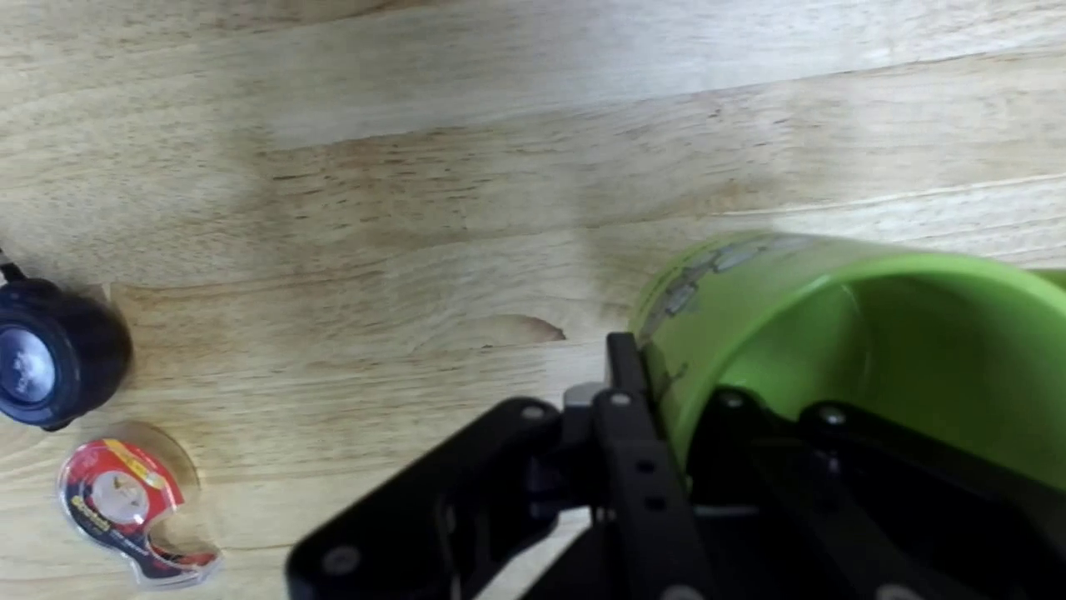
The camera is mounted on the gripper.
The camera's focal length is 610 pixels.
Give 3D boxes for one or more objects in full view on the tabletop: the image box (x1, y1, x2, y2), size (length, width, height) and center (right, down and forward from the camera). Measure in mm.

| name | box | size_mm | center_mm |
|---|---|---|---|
| clear tape dispenser | [57, 423, 221, 589] | [90, 64, 18] | [-198, 109, 318] |

